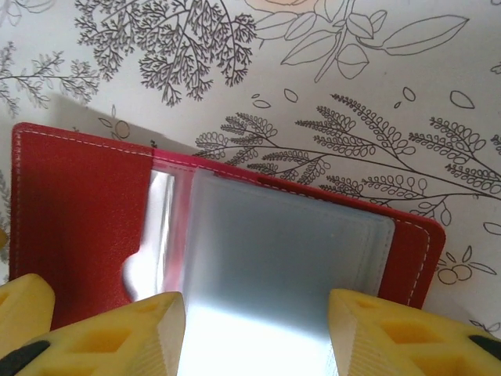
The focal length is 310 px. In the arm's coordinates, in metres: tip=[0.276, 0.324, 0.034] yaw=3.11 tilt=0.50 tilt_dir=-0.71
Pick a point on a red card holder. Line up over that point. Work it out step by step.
Red card holder: at (81, 184)
Going straight down, the gripper lands at: (267, 290)
Gap right in the picture ≈ -0.075 m
Gap up in the picture ≈ 0.035 m
Picture right, in the arm's axes = (cos(yaw), sin(yaw)) = (cos(3.11), sin(3.11)) = (-1.000, 0.032)
Picture up, in the arm's axes = (-sin(yaw), cos(yaw)) = (-0.032, -1.000)
Move = gap right * picture right + gap up * picture up = -0.075 * (-1.000, 0.032) + 0.035 * (-0.032, -1.000) = (0.074, -0.037) m
Goal = tip + move = (0.276, 0.324) + (0.074, -0.037) = (0.350, 0.287) m
Distance to move = sqrt(0.074^2 + (-0.037)^2) = 0.083 m
Lined up already (within 0.02 m)? 0.083 >= 0.02, so no
